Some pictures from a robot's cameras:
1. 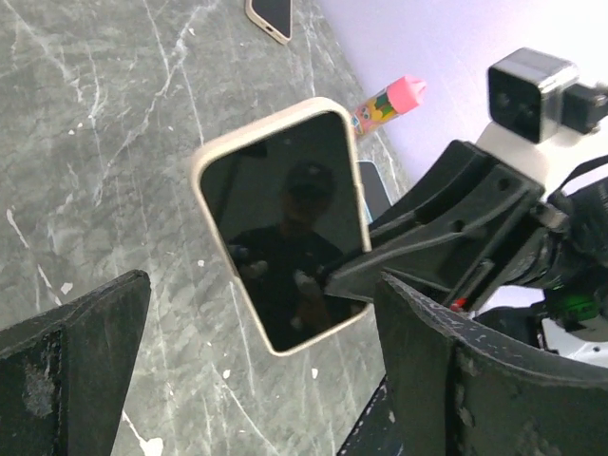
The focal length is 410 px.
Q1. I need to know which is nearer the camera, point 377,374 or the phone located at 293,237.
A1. The phone located at 293,237.

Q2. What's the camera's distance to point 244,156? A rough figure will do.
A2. 17 centimetres.

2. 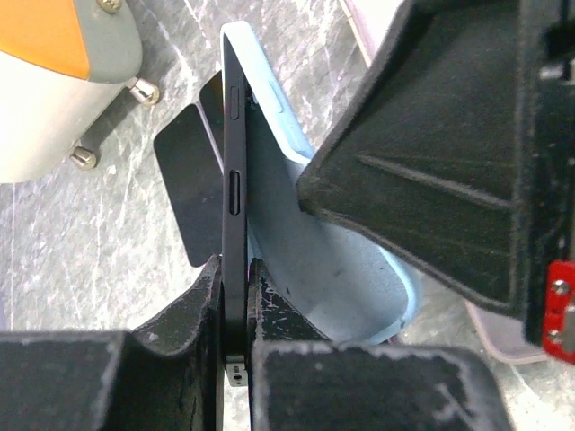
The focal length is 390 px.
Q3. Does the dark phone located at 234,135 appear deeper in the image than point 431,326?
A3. No.

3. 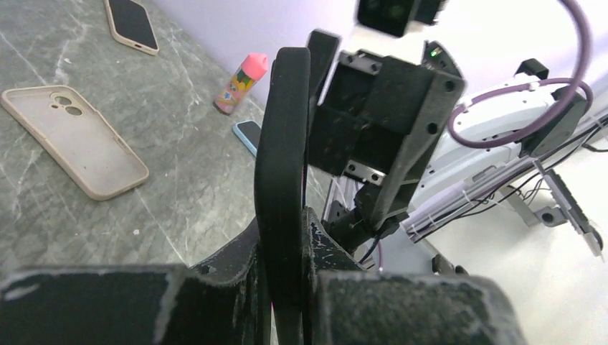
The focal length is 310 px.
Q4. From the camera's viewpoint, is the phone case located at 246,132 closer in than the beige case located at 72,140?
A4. No.

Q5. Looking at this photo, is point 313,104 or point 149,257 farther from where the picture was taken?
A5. Point 149,257.

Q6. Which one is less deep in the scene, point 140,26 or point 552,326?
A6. Point 140,26.

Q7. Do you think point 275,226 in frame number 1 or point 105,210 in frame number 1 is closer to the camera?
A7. Point 275,226 in frame number 1.

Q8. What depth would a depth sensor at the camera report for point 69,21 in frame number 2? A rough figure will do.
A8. 31 centimetres.

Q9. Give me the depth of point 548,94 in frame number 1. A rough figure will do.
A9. 22 centimetres.

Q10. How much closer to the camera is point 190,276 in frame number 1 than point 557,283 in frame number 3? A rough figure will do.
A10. 78 centimetres.

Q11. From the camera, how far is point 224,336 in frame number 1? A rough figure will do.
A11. 34 centimetres.

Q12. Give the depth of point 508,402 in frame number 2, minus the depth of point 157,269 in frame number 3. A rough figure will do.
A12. 19 centimetres.

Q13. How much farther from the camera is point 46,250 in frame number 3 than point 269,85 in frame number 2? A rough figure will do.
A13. 12 centimetres.

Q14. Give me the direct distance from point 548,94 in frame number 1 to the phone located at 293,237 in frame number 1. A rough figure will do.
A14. 15 centimetres.

